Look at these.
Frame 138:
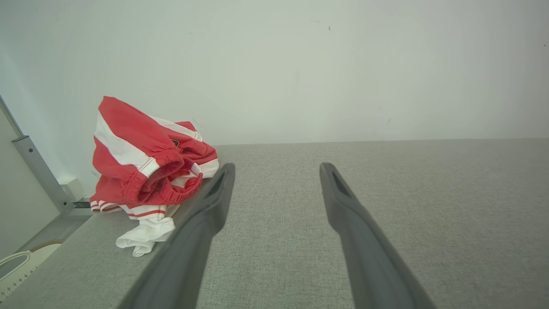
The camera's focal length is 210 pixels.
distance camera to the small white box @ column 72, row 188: 76.5 cm
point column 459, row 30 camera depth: 49.0 cm
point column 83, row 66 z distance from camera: 60.3 cm
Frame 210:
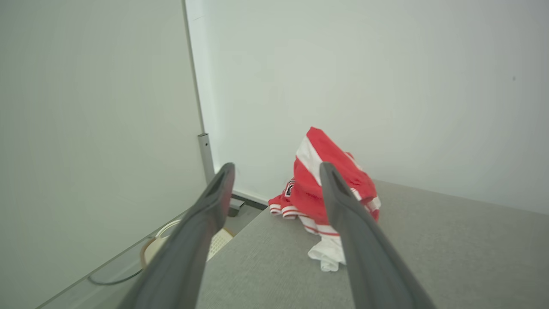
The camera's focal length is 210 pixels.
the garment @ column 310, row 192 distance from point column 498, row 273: 25.8 cm
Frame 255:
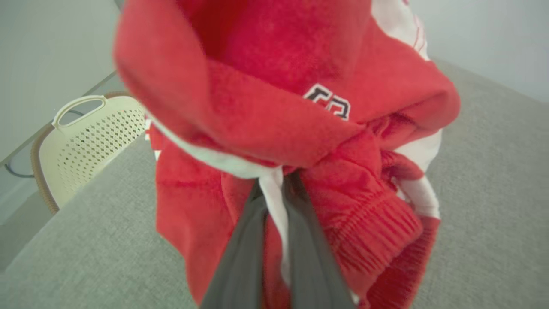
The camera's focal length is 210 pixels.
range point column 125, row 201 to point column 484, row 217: 23.3 cm
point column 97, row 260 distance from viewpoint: 11.8 cm
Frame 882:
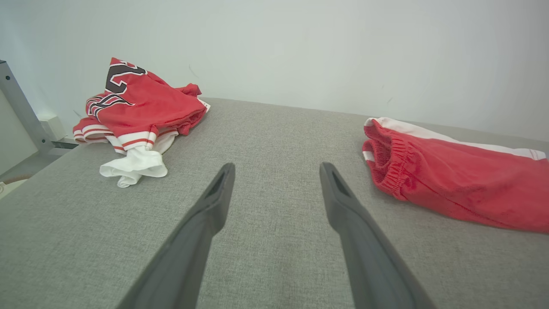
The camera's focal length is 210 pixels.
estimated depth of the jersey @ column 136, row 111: 28.3 cm
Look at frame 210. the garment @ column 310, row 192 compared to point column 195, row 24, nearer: the garment @ column 310, row 192
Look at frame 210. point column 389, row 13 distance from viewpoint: 52.7 cm
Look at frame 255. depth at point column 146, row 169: 14.7 cm
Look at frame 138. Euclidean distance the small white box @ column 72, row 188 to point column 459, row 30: 133.9 cm
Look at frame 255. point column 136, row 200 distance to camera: 13.6 cm
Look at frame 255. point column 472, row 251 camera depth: 11.5 cm
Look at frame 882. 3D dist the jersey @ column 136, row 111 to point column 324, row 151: 26.9 cm
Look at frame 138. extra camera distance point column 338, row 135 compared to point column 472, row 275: 44.7 cm
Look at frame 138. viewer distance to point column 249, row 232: 25.4 cm
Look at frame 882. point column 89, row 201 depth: 21.5 cm
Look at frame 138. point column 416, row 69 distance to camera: 53.8 cm
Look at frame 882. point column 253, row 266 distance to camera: 17.6 cm
